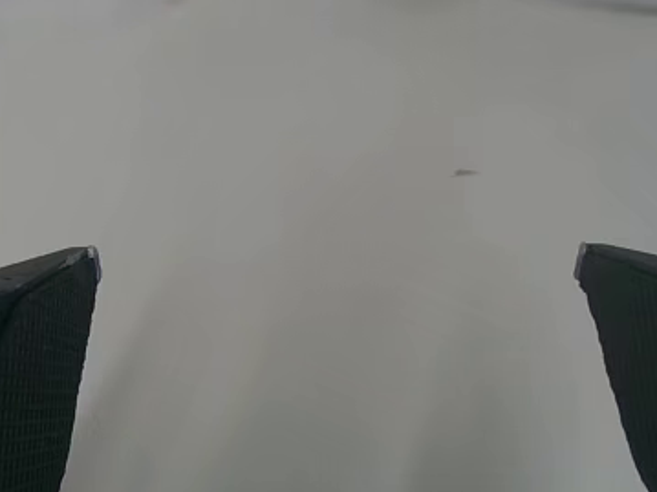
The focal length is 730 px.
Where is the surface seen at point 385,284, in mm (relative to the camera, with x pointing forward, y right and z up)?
(183, 14, -9)

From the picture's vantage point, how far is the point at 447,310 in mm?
178

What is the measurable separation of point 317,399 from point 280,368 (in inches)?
0.44

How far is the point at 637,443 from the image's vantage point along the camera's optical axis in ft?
0.300

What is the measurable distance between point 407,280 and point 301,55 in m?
0.104

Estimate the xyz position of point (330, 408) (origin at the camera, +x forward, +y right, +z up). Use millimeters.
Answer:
(160, 0, -36)

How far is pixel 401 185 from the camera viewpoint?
207 mm

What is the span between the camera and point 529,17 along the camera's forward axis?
264 millimetres

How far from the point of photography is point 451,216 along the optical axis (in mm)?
199

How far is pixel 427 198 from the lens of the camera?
0.204m

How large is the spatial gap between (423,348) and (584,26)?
6.01 inches

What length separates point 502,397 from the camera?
16.2 centimetres

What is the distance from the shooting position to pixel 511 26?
0.856 ft

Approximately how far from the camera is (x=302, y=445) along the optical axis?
0.507 feet

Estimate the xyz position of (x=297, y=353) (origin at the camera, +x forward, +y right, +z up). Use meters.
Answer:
(0.169, -0.007, -0.025)
